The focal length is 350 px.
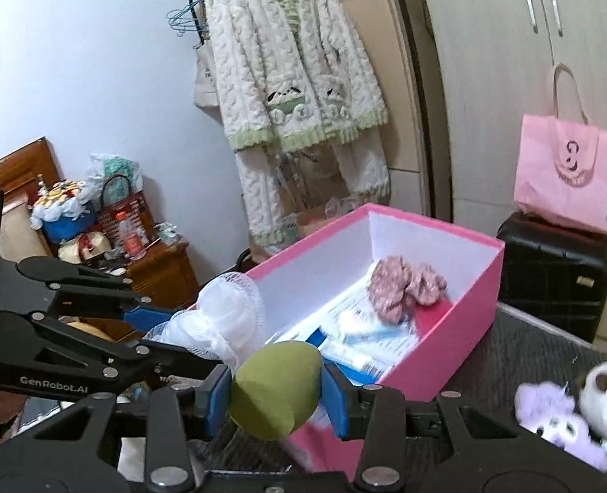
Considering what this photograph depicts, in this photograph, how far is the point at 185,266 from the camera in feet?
4.031

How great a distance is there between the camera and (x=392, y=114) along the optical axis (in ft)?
4.034

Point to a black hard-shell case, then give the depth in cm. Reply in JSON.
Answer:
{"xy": [556, 272], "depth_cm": 73.9}

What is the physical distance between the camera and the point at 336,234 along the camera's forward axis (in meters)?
0.460

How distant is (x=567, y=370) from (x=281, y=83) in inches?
38.18

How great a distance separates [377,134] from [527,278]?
2.443 feet

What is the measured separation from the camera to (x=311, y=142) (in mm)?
1048

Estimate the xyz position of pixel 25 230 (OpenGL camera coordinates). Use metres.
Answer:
(-0.974, 0.091, -0.991)

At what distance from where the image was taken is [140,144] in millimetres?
1353

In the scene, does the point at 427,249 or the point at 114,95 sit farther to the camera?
the point at 114,95

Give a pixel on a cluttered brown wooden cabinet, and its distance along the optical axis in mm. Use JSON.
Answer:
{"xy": [164, 266], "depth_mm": 1168}

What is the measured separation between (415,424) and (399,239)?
0.398 meters

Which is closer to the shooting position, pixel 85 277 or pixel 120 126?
pixel 85 277

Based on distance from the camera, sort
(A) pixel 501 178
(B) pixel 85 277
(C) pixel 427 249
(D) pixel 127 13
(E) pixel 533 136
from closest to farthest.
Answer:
1. (B) pixel 85 277
2. (C) pixel 427 249
3. (E) pixel 533 136
4. (A) pixel 501 178
5. (D) pixel 127 13

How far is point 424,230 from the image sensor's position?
0.427 meters

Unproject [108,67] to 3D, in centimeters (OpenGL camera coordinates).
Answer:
(-75.9, 76.0, -116.9)

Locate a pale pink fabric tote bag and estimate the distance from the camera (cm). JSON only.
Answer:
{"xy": [570, 170], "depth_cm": 70.2}

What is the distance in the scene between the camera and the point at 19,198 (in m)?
1.003

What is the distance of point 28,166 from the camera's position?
1.027 metres

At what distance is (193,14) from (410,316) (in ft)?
4.825
